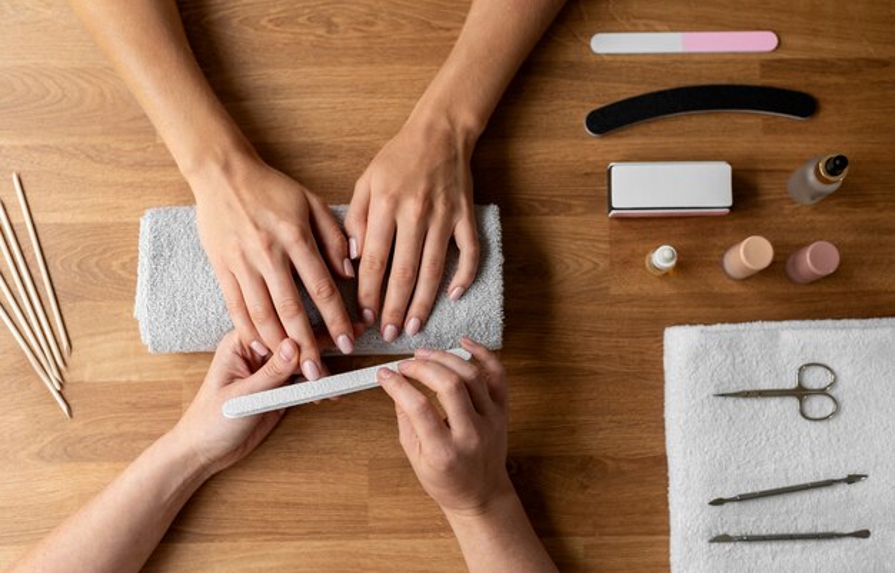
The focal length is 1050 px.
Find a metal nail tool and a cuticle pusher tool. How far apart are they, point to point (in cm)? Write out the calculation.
Metal nail tool: at (789, 536), depth ≈ 80.4 cm
Cuticle pusher tool: at (789, 489), depth ≈ 80.6 cm
Difference across the image ≈ 3.6 cm
Depth difference = 80.6 − 80.4 = 0.2 cm
Distance = √(difference across the image² + depth difference²) = √(3.6² + 0.2²) = 3.6 cm
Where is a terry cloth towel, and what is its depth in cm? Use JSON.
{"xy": [206, 316], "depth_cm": 79.3}
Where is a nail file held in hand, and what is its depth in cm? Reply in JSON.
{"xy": [312, 389], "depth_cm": 76.8}
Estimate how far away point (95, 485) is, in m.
0.816
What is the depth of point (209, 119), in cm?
80.8
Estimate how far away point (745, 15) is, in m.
0.852
